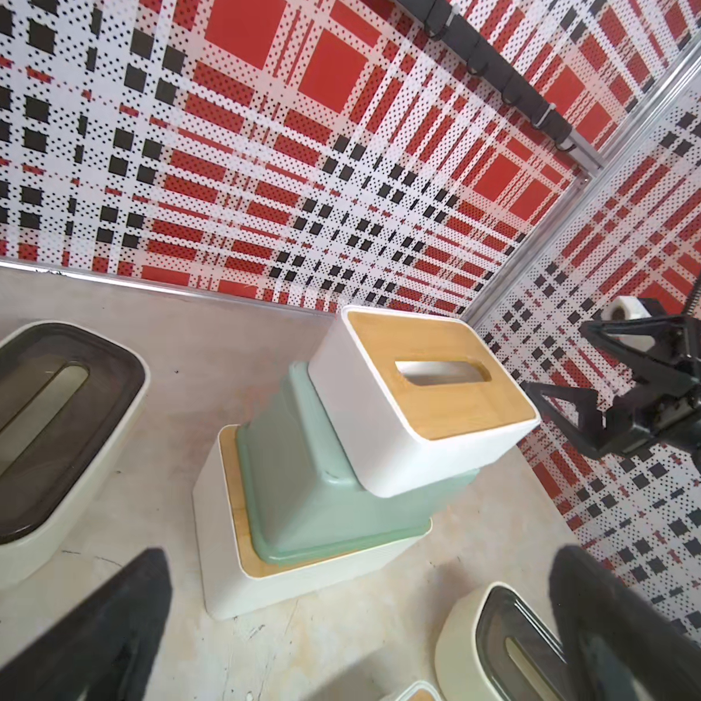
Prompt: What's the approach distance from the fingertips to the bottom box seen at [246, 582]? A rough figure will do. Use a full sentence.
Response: Moving straight along its axis, the tool tip reaches the level of the bottom box seen at [246, 582] after 13 cm.

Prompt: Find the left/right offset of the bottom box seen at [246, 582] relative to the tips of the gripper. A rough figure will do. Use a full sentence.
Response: Seen from the wrist camera, the bottom box seen at [246, 582] is offset from the fingertips by 8 cm to the left.

